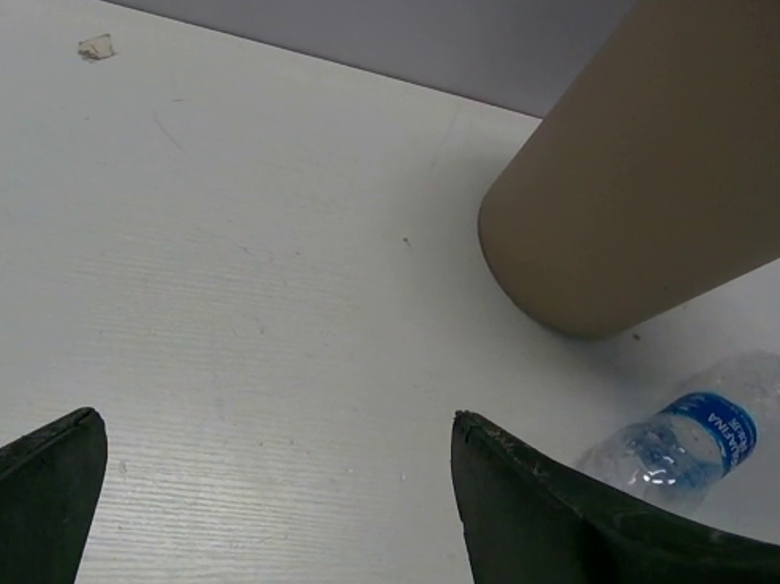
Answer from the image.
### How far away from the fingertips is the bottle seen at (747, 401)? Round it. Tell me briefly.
About 42 cm.

